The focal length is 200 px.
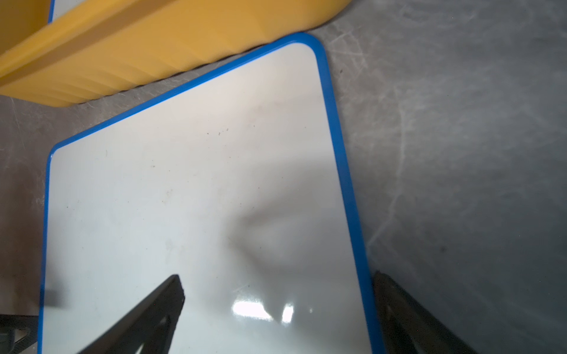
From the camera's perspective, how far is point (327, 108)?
0.113m

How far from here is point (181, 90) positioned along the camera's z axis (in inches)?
6.13

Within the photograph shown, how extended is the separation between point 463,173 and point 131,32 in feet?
0.577

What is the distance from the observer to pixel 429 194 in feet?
0.306

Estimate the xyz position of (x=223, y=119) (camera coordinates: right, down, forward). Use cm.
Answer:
(-3.8, -3.5, 13.9)

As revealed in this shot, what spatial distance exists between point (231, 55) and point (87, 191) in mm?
181

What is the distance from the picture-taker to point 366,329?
0.097 metres

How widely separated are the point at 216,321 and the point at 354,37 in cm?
18.1

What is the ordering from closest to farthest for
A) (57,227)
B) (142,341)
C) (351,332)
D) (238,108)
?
(142,341) < (351,332) < (238,108) < (57,227)

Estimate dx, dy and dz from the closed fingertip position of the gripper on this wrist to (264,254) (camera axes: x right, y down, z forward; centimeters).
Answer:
(-0.9, -0.5, 2.5)

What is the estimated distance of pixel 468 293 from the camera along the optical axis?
8.5 centimetres

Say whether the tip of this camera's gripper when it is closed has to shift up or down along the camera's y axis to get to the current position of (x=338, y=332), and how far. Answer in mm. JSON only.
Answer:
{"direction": "down", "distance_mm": 25}

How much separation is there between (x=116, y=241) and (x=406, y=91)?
23.1 centimetres

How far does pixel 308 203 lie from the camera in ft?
0.371

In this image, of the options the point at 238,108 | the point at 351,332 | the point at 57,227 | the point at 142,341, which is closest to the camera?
the point at 142,341

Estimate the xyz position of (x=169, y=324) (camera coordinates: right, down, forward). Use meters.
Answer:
(-0.047, 0.061, 0.086)

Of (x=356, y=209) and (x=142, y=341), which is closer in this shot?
(x=142, y=341)

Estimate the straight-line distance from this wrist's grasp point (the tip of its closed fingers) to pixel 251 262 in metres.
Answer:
0.032

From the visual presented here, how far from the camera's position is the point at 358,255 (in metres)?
0.101

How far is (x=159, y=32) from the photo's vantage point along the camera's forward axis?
0.352ft

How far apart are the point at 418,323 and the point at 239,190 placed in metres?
0.103

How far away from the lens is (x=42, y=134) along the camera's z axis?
233mm

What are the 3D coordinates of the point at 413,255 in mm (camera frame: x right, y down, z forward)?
(64, 36, 93)

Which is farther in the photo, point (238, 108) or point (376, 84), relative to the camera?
point (238, 108)

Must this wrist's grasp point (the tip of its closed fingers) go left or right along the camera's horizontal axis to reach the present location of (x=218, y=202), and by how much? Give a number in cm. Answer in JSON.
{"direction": "left", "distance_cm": 4.1}

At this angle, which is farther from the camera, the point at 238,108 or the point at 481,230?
the point at 238,108

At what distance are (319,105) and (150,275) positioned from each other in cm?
16.6
